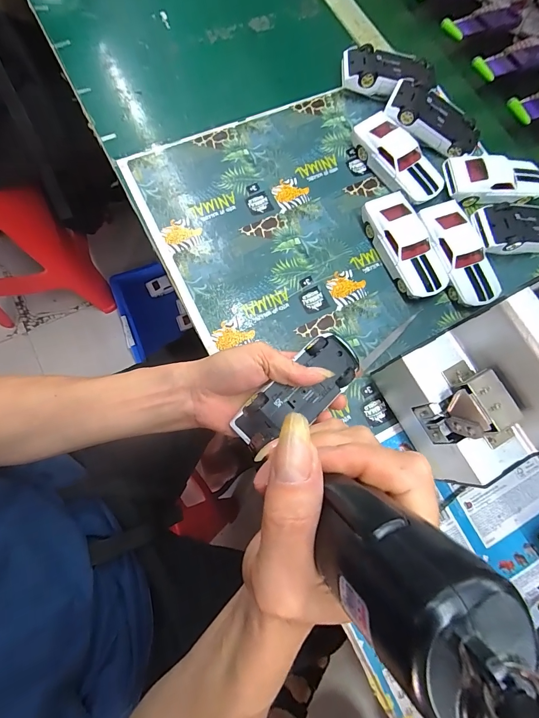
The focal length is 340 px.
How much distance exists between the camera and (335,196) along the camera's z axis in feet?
1.407

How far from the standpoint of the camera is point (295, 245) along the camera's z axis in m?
0.408

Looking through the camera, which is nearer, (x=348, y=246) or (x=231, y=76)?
(x=348, y=246)

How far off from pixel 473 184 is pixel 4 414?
0.548 metres

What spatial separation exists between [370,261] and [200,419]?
0.271 m

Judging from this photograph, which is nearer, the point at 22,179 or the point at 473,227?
the point at 473,227

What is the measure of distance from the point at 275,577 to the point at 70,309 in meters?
1.219

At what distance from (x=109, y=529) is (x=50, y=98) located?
2.479 feet

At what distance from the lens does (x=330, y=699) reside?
90.4cm

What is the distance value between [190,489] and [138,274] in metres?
0.717

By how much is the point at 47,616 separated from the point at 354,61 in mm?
698

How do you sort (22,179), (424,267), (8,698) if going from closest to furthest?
(8,698)
(424,267)
(22,179)

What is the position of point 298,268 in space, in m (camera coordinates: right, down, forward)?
(0.034, -0.105, 0.401)

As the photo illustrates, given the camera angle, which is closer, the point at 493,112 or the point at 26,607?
the point at 26,607

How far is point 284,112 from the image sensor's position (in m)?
0.456

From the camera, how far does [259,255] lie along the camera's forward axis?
402 millimetres

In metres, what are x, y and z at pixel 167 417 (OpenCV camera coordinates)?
(-0.091, 0.052, 0.306)

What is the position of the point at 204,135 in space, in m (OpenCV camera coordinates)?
(-0.083, -0.284, 0.437)

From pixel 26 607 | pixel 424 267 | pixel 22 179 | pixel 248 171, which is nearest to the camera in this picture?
pixel 26 607

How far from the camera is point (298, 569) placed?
12.3cm

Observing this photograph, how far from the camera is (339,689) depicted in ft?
2.978

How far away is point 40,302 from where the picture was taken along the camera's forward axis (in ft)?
3.692

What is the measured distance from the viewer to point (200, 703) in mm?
206
